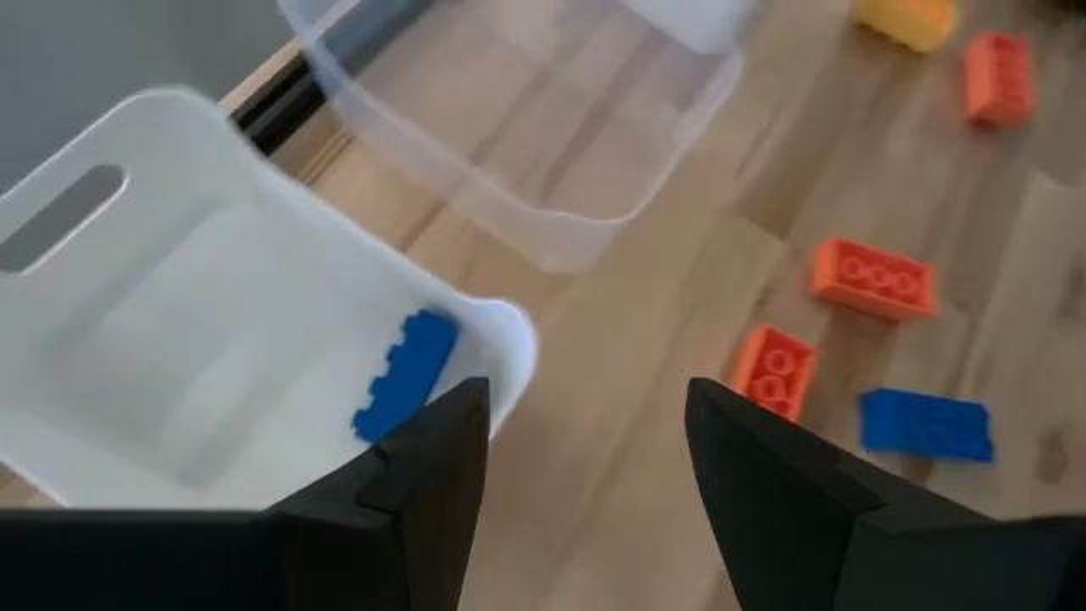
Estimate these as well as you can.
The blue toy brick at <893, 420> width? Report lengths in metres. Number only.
0.032
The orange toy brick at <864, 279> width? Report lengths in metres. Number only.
0.036
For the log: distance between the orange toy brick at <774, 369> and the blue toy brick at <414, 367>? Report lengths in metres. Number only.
0.183
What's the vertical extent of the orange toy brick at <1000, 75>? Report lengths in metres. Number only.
0.020
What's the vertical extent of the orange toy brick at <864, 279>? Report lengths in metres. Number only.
0.022
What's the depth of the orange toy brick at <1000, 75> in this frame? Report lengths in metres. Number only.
0.387
